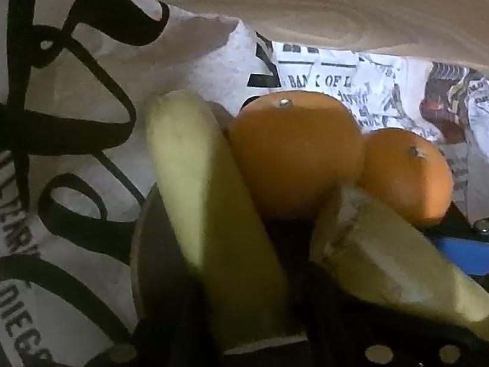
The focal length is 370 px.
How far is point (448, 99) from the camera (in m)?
0.337
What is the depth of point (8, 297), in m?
0.126
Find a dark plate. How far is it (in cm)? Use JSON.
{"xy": [148, 237], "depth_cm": 14.5}
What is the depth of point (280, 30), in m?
0.232
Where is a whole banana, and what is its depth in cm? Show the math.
Position in the image: (210, 213)
Edges: (176, 237), (254, 208)
Size in the image = √((254 − 176)² + (237 − 208)²) = 83 px
Real size ≈ 3.1 cm
Distance = focal length × real size / size in the image = 370 × 3.1 / 83 = 13.8 cm
